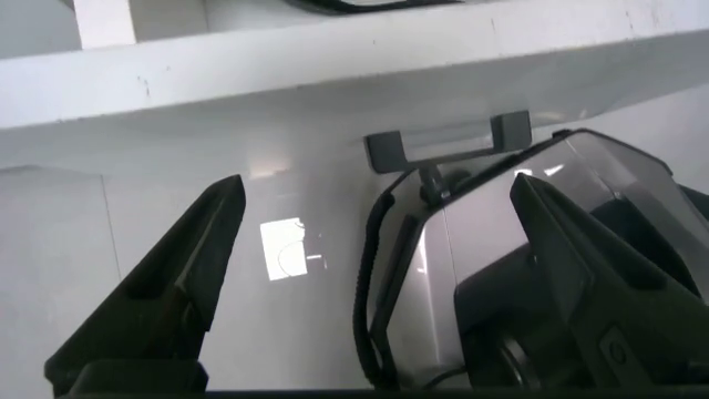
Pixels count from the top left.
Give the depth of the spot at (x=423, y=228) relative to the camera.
0.409 m
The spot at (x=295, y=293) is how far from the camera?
0.675 m
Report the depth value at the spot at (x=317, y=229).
0.673 m
